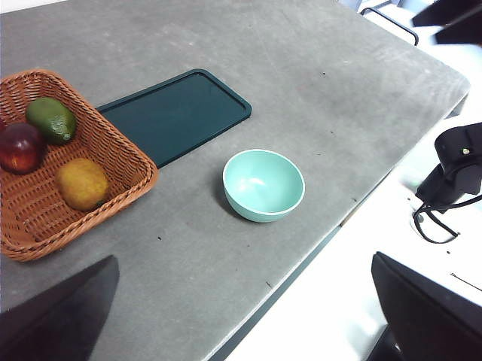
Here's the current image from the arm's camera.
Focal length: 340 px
Tell me whether the wicker basket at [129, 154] is left or right of the end effector. Format: JSON Answer: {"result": "left"}
how far forward must the claw go to be level with the wicker basket
Answer in mm. Format: JSON Answer: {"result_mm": 343}
How distant is the dark red fruit from the gripper fingertips? Answer in mm. Format: JSON Answer: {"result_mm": 434}
